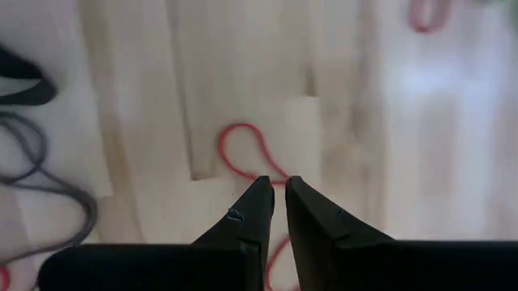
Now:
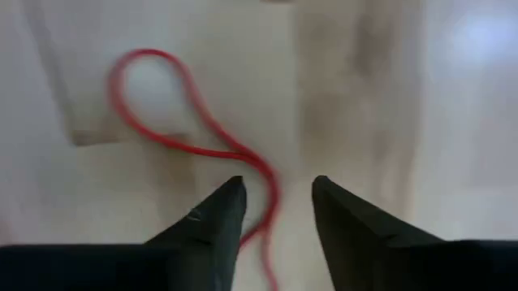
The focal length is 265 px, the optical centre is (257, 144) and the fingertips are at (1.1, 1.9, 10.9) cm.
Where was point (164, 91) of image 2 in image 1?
[248, 146]
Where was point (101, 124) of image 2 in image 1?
[208, 167]
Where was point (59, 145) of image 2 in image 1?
[184, 181]
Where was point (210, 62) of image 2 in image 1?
[274, 130]
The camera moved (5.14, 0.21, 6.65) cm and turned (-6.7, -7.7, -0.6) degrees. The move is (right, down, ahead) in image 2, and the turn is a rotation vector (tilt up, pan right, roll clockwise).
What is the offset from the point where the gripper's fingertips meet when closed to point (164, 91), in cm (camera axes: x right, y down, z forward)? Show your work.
Same point in image 1: (248, 146)
Lens distortion: small
Without the rotation = (248, 146) rotated by (6.7, 7.7, 0.6) degrees = (284, 115)
Parallax in x = 284 − 164 = 120 px
Pixels from centre = 284 − 257 = 27 px
Depth = (focal length × move right − pixels from centre × move ahead) / parallax = (265 × 5.14 − 27 × 6.65) / 120 = (1362.1 − 179.55) / 120 = 1182.55 / 120 = 9.9 cm
Right of the camera = (x − centre x) × depth / focal length = (164 − 257) × 9.9 / 265 = -3.5 cm
Down from the camera = (y − centre y) × depth / focal length = (91 − 144) × 9.9 / 265 = -2.0 cm
From the fingertips = (right, down, depth) − fingertips = (-3.5, -2.0, 9.9) − (1.1, 1.9, 10.9) = (-4.6, -3.9, -1.0) cm
Between the fingers? no
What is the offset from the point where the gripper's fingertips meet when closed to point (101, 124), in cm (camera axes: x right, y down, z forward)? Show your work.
Same point in image 1: (208, 167)
Lens distortion: small
Without the rotation = (208, 167) rotated by (6.7, 7.7, 0.6) degrees = (244, 135)
Parallax in x = 244 − 101 = 143 px
Pixels from centre = 244 − 257 = -13 px
Depth = (focal length × move right − pixels from centre × move ahead) / parallax = (265 × 5.14 − (-13) × 6.65) / 143 = (1362.1 − (-86.45)) / 143 = 1448.55 / 143 = 10.1 cm
Right of the camera = (x − centre x) × depth / focal length = (101 − 257) × 10.1 / 265 = -5.9 cm
Down from the camera = (y − centre y) × depth / focal length = (124 − 144) × 10.1 / 265 = -0.8 cm
From the fingertips = (right, down, depth) − fingertips = (-5.9, -0.8, 10.1) − (1.1, 1.9, 10.9) = (-7.0, -2.7, -0.8) cm
Between the fingers? no
